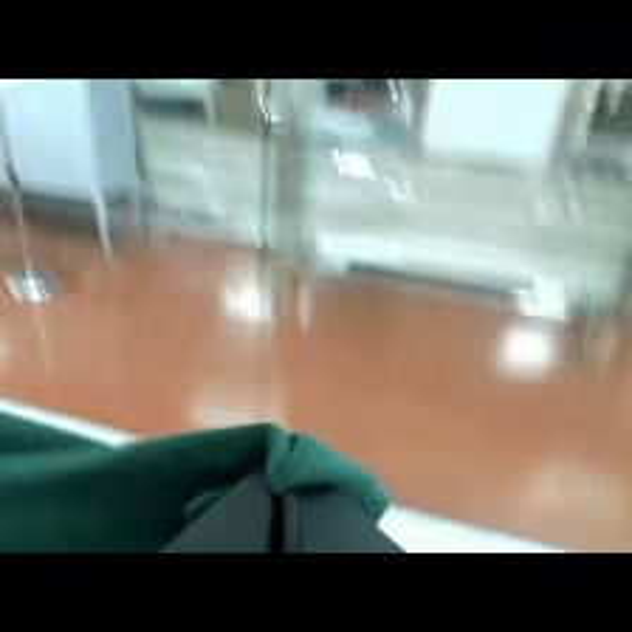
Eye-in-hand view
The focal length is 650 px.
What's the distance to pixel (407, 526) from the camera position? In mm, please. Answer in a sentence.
The camera is separated from pixel (407, 526) by 930 millimetres.
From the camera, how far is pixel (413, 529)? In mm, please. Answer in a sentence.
Pixel (413, 529) lies at roughly 926 millimetres from the camera.
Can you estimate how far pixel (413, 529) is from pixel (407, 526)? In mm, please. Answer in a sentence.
The vector from pixel (407, 526) to pixel (413, 529) has a length of 9 millimetres.
